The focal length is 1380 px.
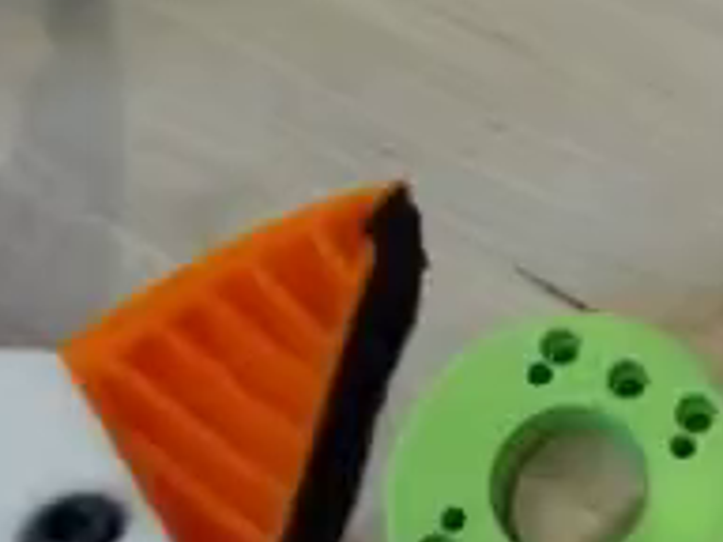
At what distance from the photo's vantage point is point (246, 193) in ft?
1.34

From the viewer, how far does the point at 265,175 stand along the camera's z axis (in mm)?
409

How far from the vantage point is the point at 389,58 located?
0.42 meters

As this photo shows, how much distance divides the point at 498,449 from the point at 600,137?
0.10 m

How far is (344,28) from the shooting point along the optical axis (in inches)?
16.70

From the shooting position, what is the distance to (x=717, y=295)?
358 millimetres

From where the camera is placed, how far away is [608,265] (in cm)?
37.0

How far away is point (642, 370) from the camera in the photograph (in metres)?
0.34

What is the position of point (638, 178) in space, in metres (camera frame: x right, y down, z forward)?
(0.076, -0.025, 0.378)

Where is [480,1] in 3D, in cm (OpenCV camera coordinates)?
(3.5, -8.2, 41.7)

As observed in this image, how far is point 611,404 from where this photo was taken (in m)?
0.33

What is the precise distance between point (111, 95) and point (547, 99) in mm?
130

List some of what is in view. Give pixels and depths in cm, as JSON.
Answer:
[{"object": "green disc", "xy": [566, 494], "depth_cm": 34.4}]
